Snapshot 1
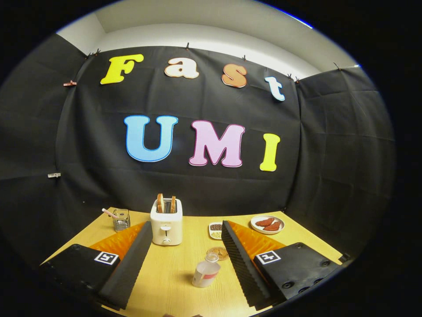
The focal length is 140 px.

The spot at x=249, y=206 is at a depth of 97.2 centimeters.
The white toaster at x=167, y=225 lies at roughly 43.5 centimeters from the camera.
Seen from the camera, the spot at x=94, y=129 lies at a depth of 63.8 centimeters.
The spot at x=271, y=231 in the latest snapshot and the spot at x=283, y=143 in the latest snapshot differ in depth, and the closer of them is the spot at x=271, y=231 in the latest snapshot.
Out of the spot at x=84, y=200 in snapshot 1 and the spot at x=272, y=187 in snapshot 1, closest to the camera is the spot at x=84, y=200 in snapshot 1.
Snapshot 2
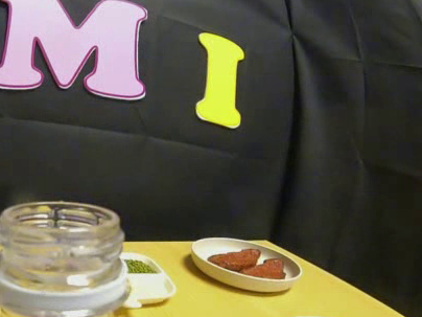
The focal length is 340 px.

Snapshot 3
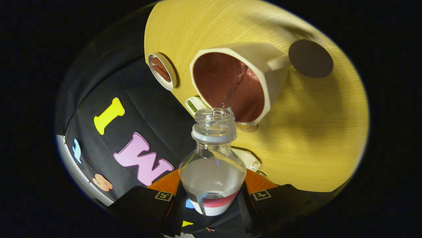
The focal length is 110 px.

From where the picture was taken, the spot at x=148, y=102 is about 59.4 centimeters away.
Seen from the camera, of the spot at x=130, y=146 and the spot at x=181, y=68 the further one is the spot at x=130, y=146.
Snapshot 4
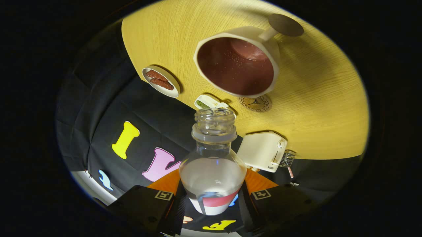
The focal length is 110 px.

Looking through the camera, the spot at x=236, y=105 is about 35.3 centimeters away.
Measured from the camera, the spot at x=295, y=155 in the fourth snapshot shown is 51.2 centimeters away.
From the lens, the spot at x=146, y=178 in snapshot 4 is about 54.5 centimeters away.
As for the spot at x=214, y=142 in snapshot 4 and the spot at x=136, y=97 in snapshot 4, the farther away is the spot at x=136, y=97 in snapshot 4.
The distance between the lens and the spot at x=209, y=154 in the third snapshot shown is 8.5 centimeters.
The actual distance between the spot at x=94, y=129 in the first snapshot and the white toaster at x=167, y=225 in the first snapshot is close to 75.0 centimeters.
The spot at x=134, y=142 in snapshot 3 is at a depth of 53.4 centimeters.
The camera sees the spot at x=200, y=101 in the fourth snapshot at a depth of 41.0 centimeters.
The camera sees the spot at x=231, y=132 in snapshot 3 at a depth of 8.4 centimeters.
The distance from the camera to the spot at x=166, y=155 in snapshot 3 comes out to 59.7 centimeters.
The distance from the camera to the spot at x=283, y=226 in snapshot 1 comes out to 61.2 centimeters.
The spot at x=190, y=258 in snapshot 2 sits 60.2 centimeters from the camera.
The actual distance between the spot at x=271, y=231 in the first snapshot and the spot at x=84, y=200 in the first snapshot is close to 112.4 centimeters.
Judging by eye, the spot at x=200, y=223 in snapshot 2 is 90.6 centimeters from the camera.
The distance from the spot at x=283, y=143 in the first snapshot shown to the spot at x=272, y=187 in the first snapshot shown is 40.5 centimeters.
